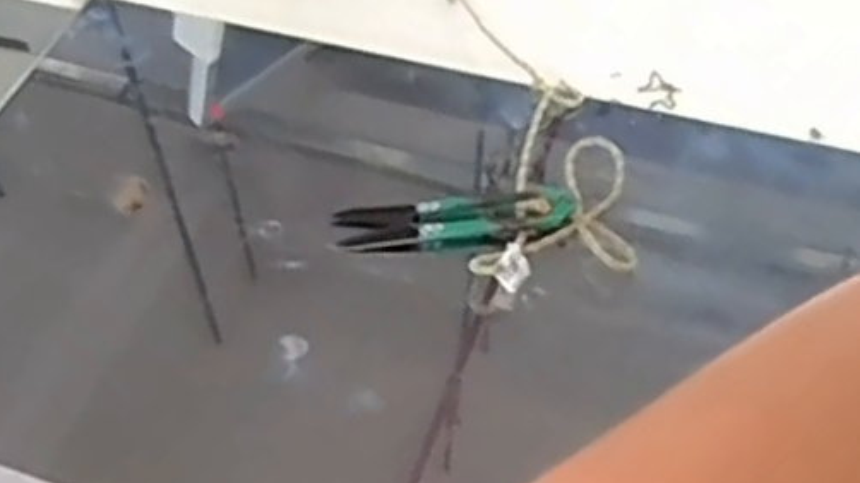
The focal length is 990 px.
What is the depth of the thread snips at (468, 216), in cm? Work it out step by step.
Opposite edges: (339, 239), (573, 214)
Actual span ≈ 10.3 cm
Span in the image = sqrt((573 - 339)^2 + (239 - 214)^2) = 235 px
Depth = focal length * actual span / span in the image = 990 * 10.3 / 235 = 43.4 cm
